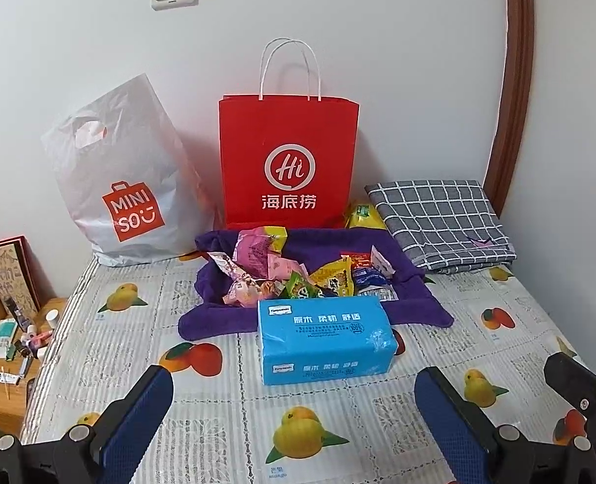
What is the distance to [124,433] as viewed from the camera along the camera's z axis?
6.2cm

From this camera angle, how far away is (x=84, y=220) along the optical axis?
0.434 metres

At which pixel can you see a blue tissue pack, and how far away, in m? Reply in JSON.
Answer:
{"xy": [324, 341], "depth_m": 0.308}

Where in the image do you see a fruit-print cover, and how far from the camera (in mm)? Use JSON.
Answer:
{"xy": [324, 473], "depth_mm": 226}

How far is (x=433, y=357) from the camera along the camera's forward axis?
1.189 feet

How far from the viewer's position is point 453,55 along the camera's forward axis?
1.784 ft

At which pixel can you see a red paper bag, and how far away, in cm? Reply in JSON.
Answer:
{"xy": [289, 164], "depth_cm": 49.3}

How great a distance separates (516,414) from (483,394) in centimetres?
6.0

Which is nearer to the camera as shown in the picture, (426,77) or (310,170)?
(310,170)

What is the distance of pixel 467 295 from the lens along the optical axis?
1.574ft

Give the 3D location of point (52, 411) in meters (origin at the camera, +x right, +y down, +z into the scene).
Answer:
(-0.305, 0.193, 0.233)

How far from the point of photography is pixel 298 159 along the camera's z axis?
492mm

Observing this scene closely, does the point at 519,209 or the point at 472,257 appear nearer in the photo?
the point at 472,257

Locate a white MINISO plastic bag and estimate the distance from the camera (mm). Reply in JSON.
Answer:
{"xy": [122, 188], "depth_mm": 416}

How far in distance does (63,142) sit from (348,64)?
0.537 m

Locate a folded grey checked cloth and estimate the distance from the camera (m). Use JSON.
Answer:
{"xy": [442, 223], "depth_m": 0.609}

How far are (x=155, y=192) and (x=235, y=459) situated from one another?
39.1cm

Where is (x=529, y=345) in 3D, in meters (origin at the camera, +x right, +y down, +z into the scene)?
(0.392, 0.157, 0.376)

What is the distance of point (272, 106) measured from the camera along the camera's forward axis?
44.0 centimetres

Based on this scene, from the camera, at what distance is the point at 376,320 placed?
1.103ft

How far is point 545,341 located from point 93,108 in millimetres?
792

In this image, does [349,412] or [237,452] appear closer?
[237,452]

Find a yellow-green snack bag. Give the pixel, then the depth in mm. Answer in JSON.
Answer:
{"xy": [363, 215], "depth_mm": 598}
